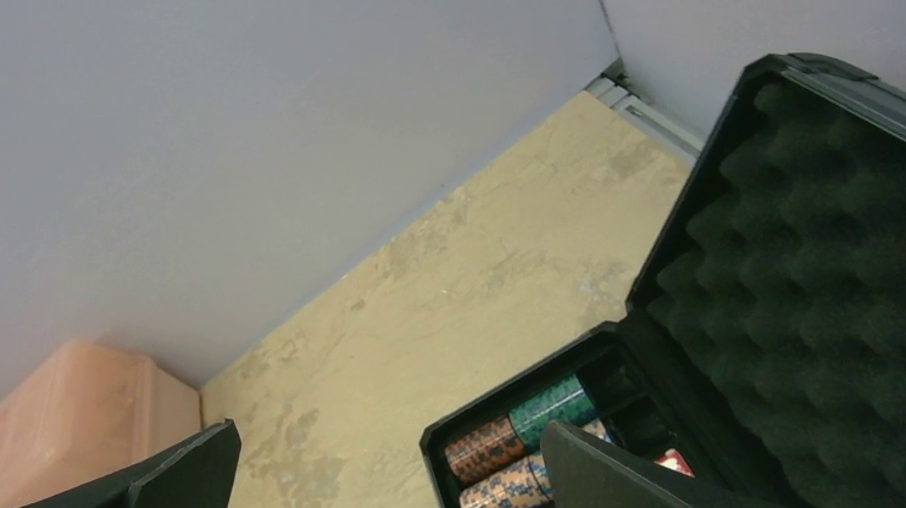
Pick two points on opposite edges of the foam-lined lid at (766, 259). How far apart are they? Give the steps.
Physical span ~ 23.7 cm
Opposite edges: (766, 57), (766, 448)
Span in the image = 448 - 57 = 391 px
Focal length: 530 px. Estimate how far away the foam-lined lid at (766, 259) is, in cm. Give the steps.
Distance from the camera = focal length * physical span / span in the image = 530 * 23.7 / 391 = 32.1 cm
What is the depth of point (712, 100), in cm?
53.8
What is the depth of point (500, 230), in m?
0.643
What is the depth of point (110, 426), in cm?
64.3
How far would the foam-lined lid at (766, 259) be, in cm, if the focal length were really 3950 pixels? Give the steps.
Distance from the camera = focal length * physical span / span in the image = 3950 * 23.7 / 391 = 239.4 cm
